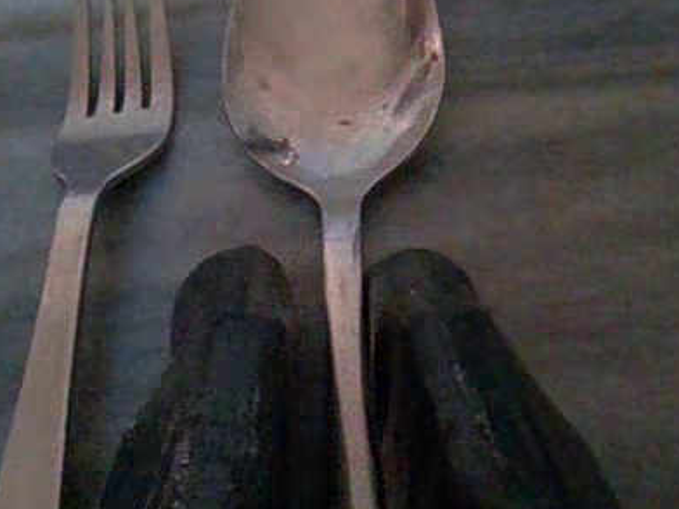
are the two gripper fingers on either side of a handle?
yes, there's one finger on each side of a handle.

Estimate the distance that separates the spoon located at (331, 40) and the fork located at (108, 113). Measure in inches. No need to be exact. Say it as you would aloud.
Two inches.

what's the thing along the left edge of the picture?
a metal fork

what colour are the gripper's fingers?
they're black.

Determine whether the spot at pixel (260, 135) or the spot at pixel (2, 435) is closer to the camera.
The spot at pixel (2, 435).

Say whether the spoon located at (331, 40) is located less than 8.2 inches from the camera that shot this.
Yes.

